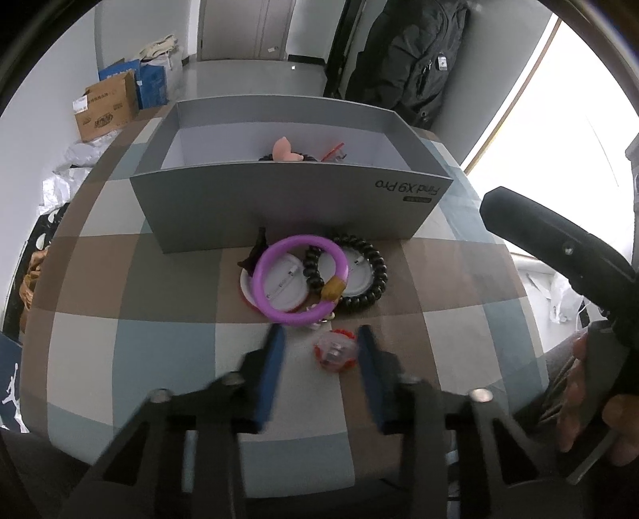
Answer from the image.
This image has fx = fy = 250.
<question>How far back from the lens is the spot at (186, 92)?</question>
<answer>107.1 centimetres</answer>
<question>Which of the two, the spot at (370, 162) or the red charm at (334, 353), is further from the camera?</question>
<answer>the spot at (370, 162)</answer>
<question>Measure the straight-line distance from the box at (295, 208) to the red charm at (334, 353).</question>
<answer>7.8 centimetres</answer>
<question>How far does the spot at (317, 456) sit from the checked cloth at (132, 351)?</question>
<answer>11.3 centimetres</answer>
<question>dist the spot at (186, 92) to the spot at (364, 247)?</question>
<answer>168.0 centimetres</answer>
